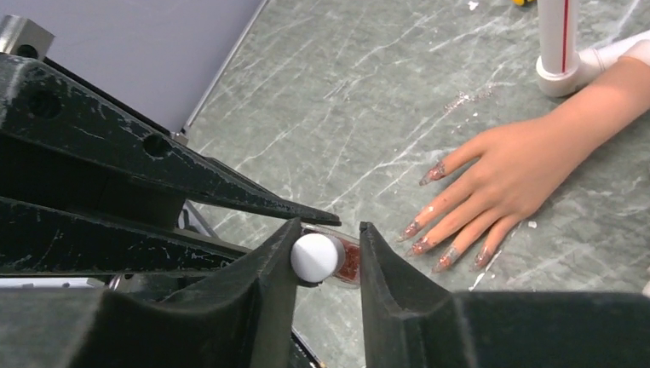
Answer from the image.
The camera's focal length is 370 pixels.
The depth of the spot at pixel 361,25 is four hundred ninety-seven millimetres.
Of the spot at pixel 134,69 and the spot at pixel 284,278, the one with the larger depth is the spot at pixel 134,69.
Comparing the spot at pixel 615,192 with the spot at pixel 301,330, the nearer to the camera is the spot at pixel 615,192.
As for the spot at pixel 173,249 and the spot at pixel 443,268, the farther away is the spot at pixel 443,268.
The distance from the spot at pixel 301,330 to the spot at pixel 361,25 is four hundred millimetres.
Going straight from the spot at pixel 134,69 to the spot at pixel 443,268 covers five hundred forty-six millimetres.
